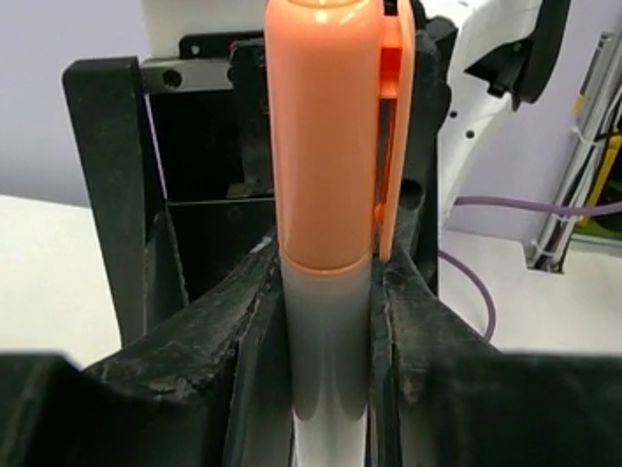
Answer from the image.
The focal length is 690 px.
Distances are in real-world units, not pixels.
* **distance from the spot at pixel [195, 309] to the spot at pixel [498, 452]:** 2.8 inches.
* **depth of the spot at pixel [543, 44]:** 20.5 inches.
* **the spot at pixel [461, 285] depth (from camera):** 32.1 inches.
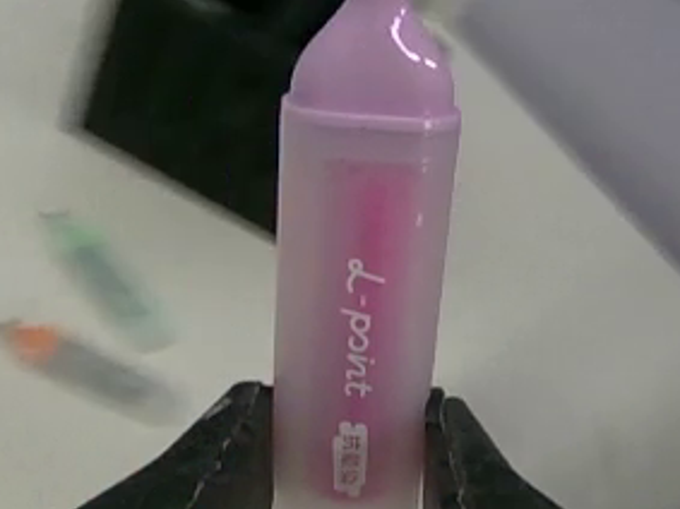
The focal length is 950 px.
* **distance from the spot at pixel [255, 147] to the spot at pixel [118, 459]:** 8.1 inches.
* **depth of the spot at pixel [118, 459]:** 19.1 inches.
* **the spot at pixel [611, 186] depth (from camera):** 34.7 inches.
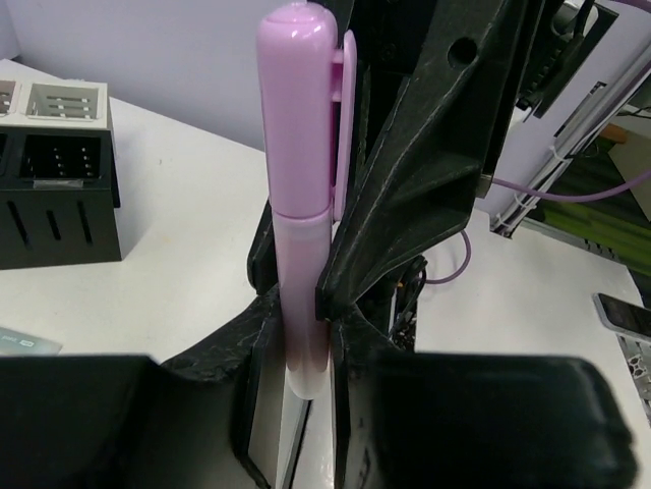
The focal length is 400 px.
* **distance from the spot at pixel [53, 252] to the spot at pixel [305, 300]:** 19.0 inches.
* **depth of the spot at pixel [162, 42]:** 27.3 inches.
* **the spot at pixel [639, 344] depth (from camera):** 27.4 inches.
